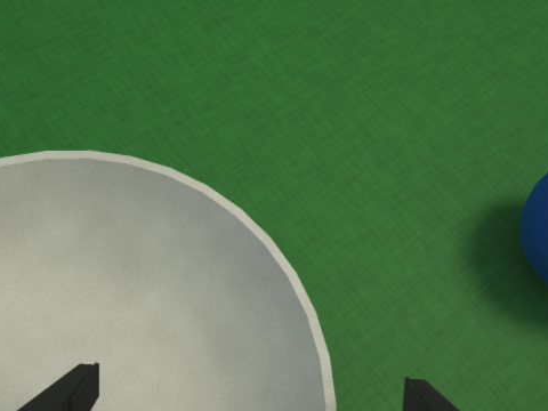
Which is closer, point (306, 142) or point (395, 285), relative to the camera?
point (395, 285)

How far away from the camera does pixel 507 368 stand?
22.0 cm

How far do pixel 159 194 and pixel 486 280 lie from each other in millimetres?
134

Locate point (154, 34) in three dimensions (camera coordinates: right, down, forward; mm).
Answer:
(-55, -78, 264)

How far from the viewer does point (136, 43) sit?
0.260 meters

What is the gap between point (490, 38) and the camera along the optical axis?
0.964 feet

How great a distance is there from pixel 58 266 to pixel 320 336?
9.5 cm

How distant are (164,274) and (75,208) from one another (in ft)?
0.125

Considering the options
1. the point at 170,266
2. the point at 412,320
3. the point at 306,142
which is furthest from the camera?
the point at 306,142

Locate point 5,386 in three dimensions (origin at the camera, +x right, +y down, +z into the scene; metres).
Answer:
(-0.088, 0.059, 0.187)

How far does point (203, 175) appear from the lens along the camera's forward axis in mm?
236

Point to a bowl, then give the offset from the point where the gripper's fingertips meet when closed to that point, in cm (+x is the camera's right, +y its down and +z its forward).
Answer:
(93, 291), offset (-5.8, -1.6, 5.6)

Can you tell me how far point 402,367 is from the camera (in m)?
0.214

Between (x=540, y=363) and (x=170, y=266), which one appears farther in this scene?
(x=540, y=363)

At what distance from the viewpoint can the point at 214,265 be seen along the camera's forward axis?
7.76 inches

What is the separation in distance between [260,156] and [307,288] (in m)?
0.059

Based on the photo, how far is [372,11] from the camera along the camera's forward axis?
0.290m

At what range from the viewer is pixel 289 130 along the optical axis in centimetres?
25.2
